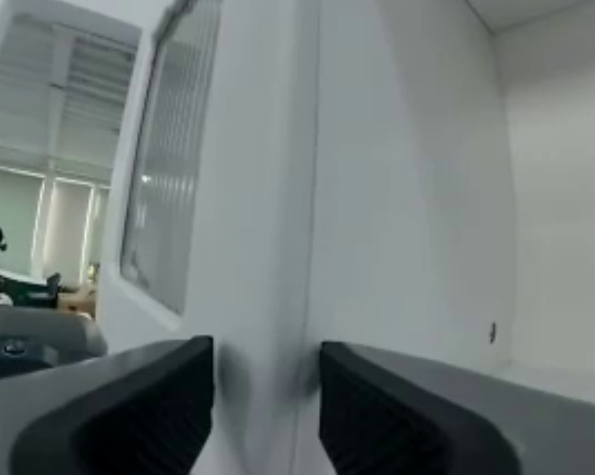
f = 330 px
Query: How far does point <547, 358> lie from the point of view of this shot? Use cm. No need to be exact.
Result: Roughly 23 cm.
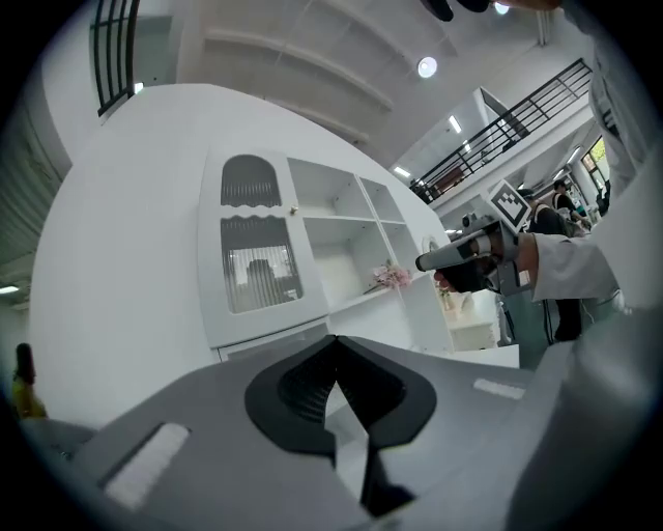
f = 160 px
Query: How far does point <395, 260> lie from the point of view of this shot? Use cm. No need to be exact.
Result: Roughly 65 cm.
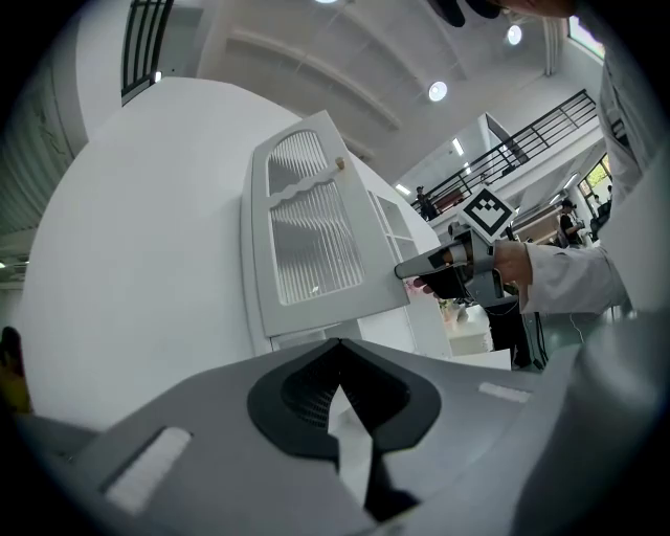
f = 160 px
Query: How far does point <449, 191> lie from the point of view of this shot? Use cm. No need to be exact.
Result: Roughly 371 cm.
